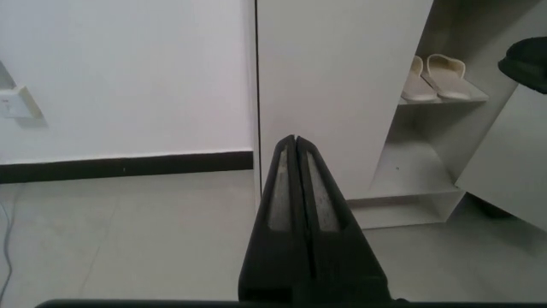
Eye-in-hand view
Tell me if point column 419, row 285 is nearer to the camera than 1000 mm. True or false? True.
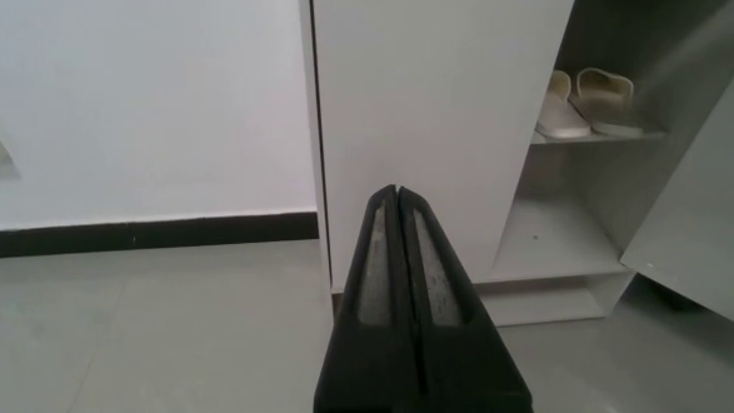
Tell me if point column 35, row 189 is nearer to the camera than 1600 mm. True or false? True.
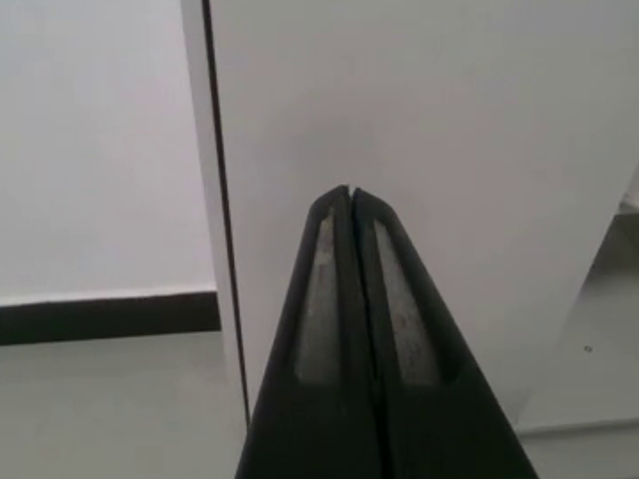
Tell me if point column 71, row 45 is nearer to the camera than 200 mm. True or false? False.
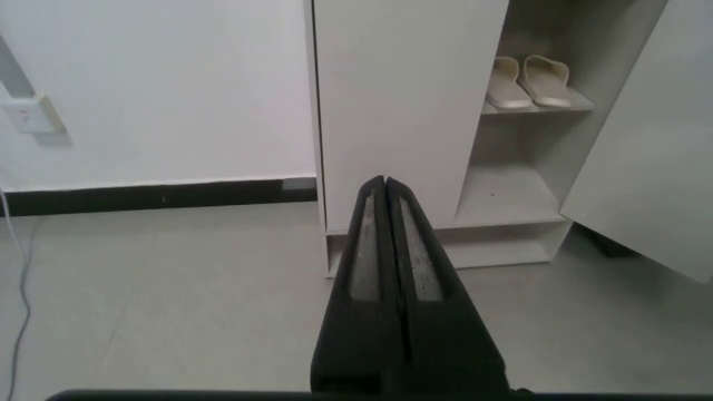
Tell me if point column 224, row 297 is nearer to the camera than 400 mm. True or false? False.
